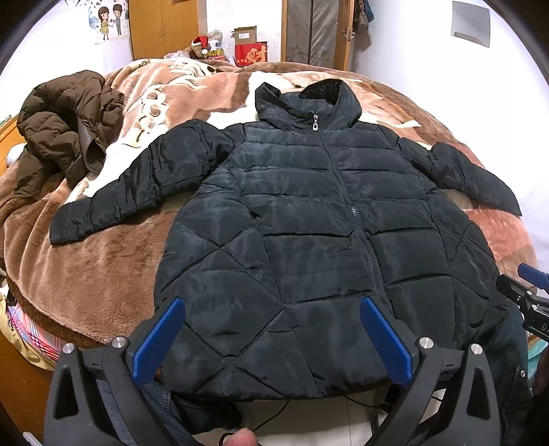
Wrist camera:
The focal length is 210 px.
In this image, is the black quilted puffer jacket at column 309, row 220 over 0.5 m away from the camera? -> No.
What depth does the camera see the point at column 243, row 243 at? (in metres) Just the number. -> 0.234
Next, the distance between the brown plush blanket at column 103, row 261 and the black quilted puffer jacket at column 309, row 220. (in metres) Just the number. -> 0.297
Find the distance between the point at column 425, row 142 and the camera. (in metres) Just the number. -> 0.433
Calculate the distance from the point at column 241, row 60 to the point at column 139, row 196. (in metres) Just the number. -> 2.620
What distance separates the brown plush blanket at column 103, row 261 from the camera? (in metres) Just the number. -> 0.234
